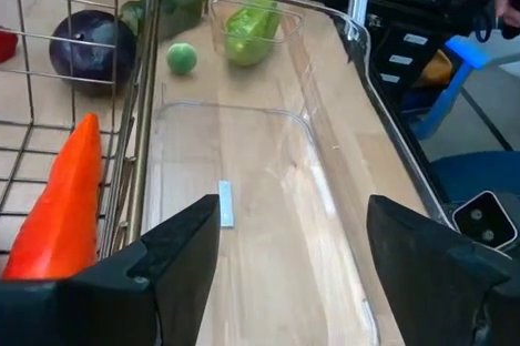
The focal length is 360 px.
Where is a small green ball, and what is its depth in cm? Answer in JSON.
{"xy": [182, 59], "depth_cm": 34.5}
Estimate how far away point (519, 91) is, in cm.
282.5
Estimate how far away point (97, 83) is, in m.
0.278
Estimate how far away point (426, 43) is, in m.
0.662
